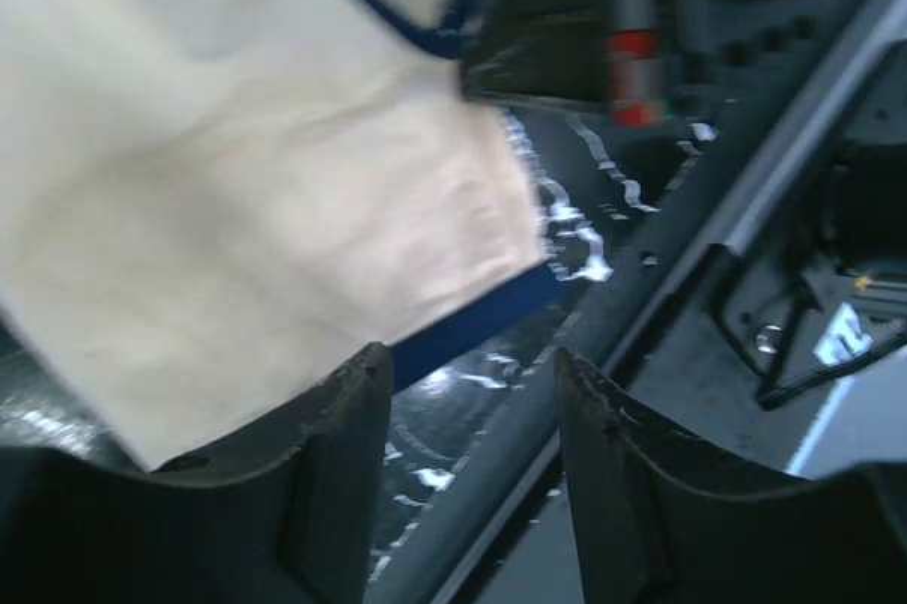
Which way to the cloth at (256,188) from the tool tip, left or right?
left
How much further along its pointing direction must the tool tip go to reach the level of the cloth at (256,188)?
~2.3 in
